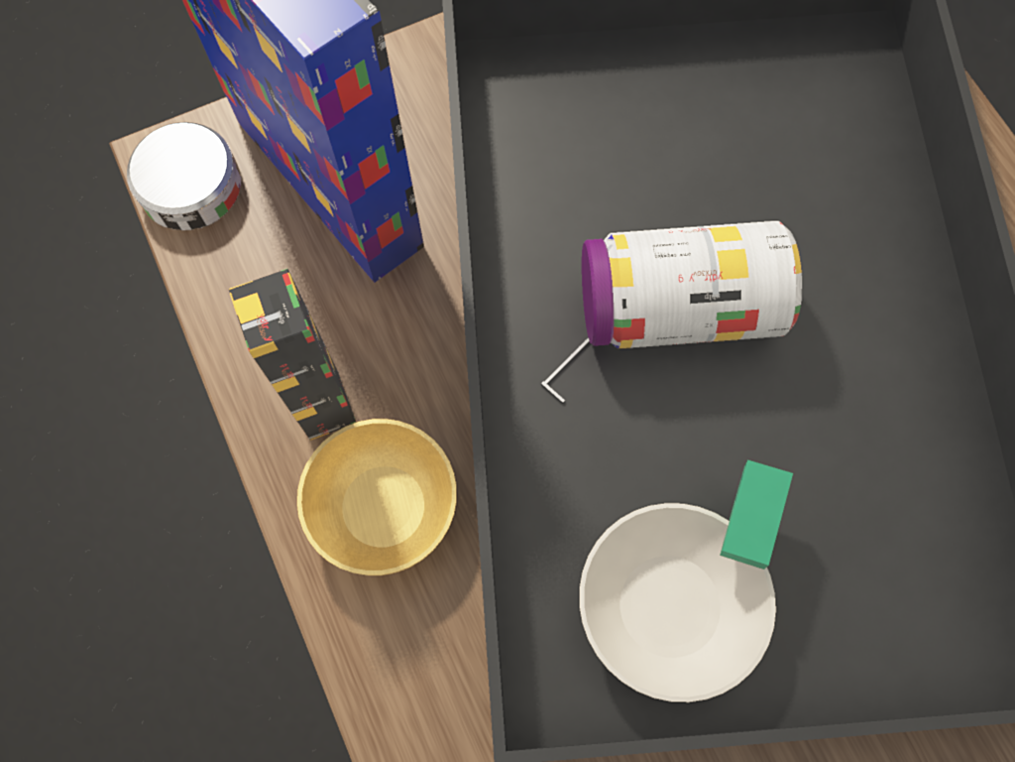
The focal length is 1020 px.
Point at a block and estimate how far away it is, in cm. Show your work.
Pixel: (756, 515)
Edges: (743, 561), (770, 467)
Span in pixels = sqrt((770 - 743)**2 + (561 - 467)**2) = 98 px
Physical span ~ 6.7 cm
Distance from the camera = focal length * physical span / span in pixels = 1020 * 6.7 / 98 = 69.7 cm
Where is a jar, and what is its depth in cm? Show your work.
Pixel: (691, 285)
Edges: (583, 293), (801, 277)
Span in pixels = sqrt((801 - 583)**2 + (293 - 277)**2) = 219 px
Physical span ~ 15.4 cm
Distance from the camera = focal length * physical span / span in pixels = 1020 * 15.4 / 219 = 71.7 cm
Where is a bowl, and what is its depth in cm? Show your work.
Pixel: (675, 604)
Edges: (612, 526), (739, 682)
Span in pixels = sqrt((739 - 612)**2 + (682 - 526)**2) = 201 px
Physical span ~ 13.2 cm
Distance from the camera = focal length * physical span / span in pixels = 1020 * 13.2 / 201 = 67.0 cm
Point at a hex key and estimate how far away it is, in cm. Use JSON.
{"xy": [560, 369], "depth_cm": 78.3}
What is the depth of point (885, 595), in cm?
72.6
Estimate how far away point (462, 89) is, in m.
0.87
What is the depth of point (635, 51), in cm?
88.5
